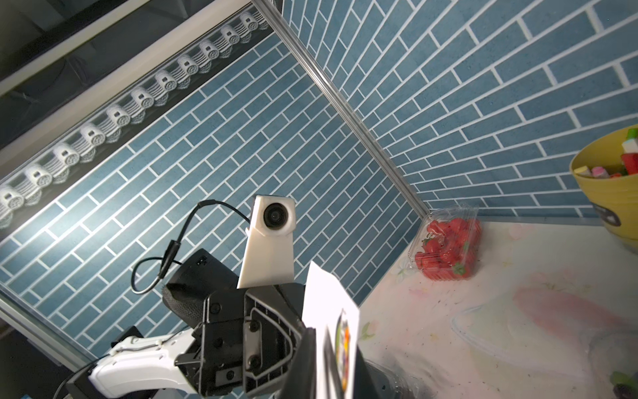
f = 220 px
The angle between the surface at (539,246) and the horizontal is 0 degrees.
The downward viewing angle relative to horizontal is 8 degrees.
